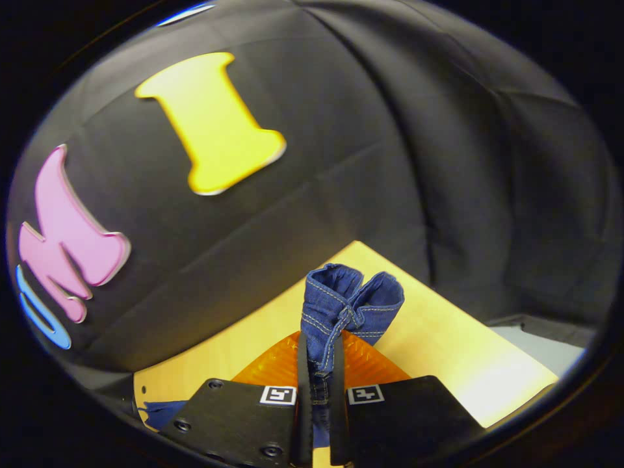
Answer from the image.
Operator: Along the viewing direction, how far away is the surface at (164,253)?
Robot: 26.9 centimeters
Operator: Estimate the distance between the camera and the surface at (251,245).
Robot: 35.6 centimeters
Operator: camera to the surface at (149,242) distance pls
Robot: 24.7 centimeters
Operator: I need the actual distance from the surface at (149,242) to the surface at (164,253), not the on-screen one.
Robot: 3.4 centimeters
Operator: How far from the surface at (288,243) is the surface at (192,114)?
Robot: 30.7 centimeters
